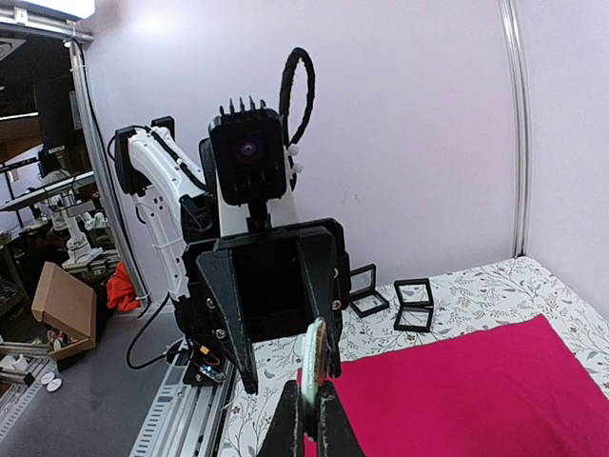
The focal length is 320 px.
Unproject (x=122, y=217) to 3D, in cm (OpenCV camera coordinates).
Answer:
(-46.2, -2.3, 72.8)

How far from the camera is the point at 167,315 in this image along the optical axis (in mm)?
746

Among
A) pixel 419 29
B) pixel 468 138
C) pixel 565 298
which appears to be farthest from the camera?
pixel 468 138

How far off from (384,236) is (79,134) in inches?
34.93

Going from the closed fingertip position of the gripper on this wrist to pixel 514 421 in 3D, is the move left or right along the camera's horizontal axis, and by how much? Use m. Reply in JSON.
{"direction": "right", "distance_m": 0.281}

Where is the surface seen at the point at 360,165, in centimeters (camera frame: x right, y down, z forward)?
(11.8, -13.4, 69.5)

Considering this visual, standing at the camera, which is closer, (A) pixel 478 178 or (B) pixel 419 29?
(B) pixel 419 29

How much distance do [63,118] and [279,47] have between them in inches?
25.12

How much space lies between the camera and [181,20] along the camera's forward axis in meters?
0.570

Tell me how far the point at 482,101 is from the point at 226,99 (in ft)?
1.894

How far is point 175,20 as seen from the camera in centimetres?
57.0

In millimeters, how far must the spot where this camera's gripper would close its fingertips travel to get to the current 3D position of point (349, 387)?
426

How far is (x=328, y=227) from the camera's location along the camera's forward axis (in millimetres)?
206

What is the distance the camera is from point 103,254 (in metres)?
1.214

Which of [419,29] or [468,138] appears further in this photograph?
[468,138]

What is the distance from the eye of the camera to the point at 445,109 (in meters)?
0.646

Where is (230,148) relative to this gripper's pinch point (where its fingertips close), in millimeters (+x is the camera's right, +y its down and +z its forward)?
(-38, -91, 60)

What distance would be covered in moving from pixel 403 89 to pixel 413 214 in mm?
286

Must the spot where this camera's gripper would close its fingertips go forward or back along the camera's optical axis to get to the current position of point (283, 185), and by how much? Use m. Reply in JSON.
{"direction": "forward", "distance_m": 0.081}

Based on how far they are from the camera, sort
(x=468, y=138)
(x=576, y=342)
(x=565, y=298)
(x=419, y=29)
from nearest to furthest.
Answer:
(x=576, y=342) < (x=565, y=298) < (x=419, y=29) < (x=468, y=138)

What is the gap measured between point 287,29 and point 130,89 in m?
0.376

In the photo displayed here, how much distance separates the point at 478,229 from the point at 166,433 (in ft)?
2.644

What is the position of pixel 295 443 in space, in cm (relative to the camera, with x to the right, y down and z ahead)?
(-0.2, 4.8, 6.2)

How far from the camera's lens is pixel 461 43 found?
1.938 feet

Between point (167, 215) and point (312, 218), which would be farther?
point (312, 218)

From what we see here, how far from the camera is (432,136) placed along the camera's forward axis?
26.36 inches

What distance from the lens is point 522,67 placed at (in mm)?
578
